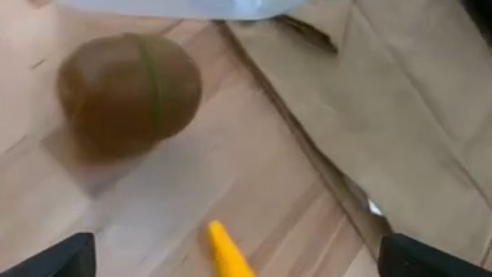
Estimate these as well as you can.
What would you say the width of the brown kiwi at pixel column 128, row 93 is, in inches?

~2.5 in.

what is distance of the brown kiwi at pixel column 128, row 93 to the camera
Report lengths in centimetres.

~18.6 cm.

